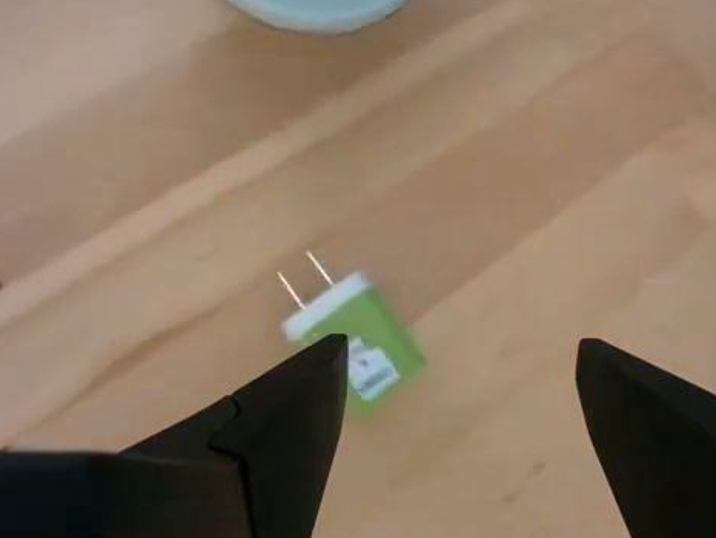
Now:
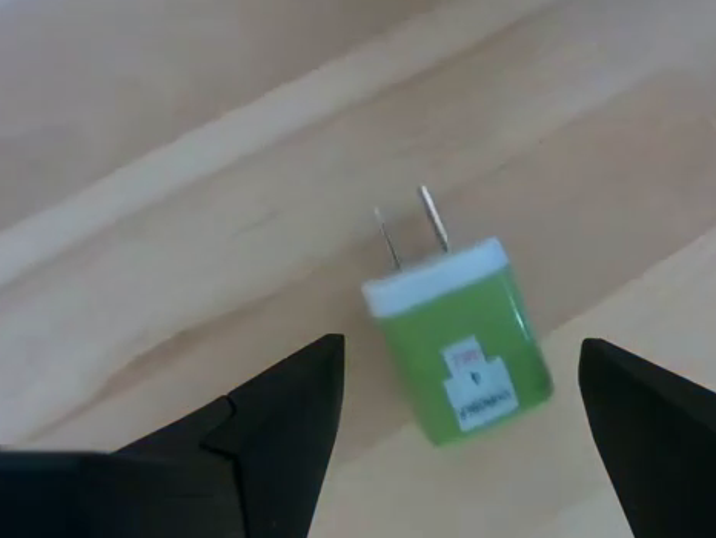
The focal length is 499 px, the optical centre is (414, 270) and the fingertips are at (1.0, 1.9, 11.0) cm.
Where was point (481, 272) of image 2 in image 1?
[354, 294]
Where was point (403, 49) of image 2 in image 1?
[295, 137]
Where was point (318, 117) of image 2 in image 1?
[241, 185]
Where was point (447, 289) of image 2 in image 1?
[333, 309]
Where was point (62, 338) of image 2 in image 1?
[58, 351]
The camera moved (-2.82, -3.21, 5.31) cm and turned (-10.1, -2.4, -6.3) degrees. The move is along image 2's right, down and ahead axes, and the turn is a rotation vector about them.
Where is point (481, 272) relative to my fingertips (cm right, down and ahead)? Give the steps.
Match in image 1: (354, 294)
Lens distortion: small
With the camera's turn undone = (354, 294) rotated by (10.1, 2.4, 6.3) degrees = (377, 200)
Disparity in x = 377 - 481 = -104 px
Pixels from centre = 377 - 414 = -37 px
Depth = (focal length * move right - pixels from centre * move ahead) / disparity = (499 * (-2.82) - (-37) * 5.31) / (-104) = (-1407.18 - (-196.47)) / (-104) = -1210.71 / (-104) = 11.6 cm
Right of the camera = (x - centre x) * depth / focal length = (481 - 414) * 11.6 / 499 = 1.6 cm
Down from the camera = (y - centre y) * depth / focal length = (272 - 270) * 11.6 / 499 = 0.0 cm
Offset = (right, down, depth) - fingertips = (1.6, 0.0, 11.6) - (1.0, 1.9, 11.0) = (0.6, -1.9, 0.6) cm
Between the fingers? maybe
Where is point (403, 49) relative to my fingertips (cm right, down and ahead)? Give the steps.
Match in image 1: (295, 137)
Lens distortion: small
With the camera's turn undone = (295, 137) rotated by (10.1, 2.4, 6.3) degrees = (331, 27)
Disparity in x = 331 - 403 = -72 px
Pixels from centre = 331 - 414 = -83 px
Depth = (focal length * move right - pixels from centre * move ahead) / disparity = (499 * (-2.82) - (-83) * 5.31) / (-72) = (-1407.18 - (-440.73)) / (-72) = -966.45 / (-72) = 13.4 cm
Right of the camera = (x - centre x) * depth / focal length = (403 - 414) * 13.4 / 499 = -0.3 cm
Down from the camera = (y - centre y) * depth / focal length = (49 - 270) * 13.4 / 499 = -5.9 cm
Offset = (right, down, depth) - fingertips = (-0.3, -5.9, 13.4) - (1.0, 1.9, 11.0) = (-1.3, -7.8, 2.4) cm
Between the fingers? no
